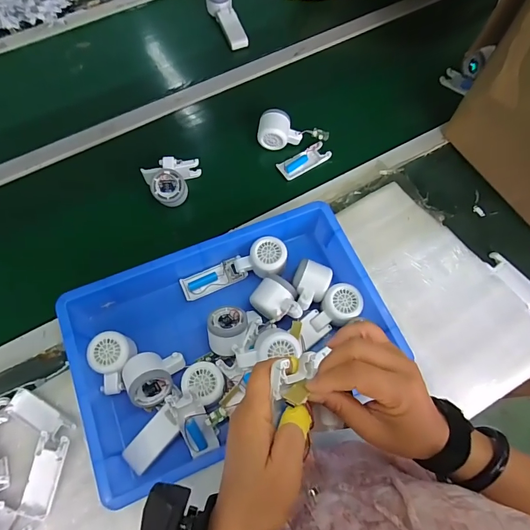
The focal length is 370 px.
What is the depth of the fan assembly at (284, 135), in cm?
72.4
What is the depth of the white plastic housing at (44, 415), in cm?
53.8
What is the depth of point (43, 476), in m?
0.50
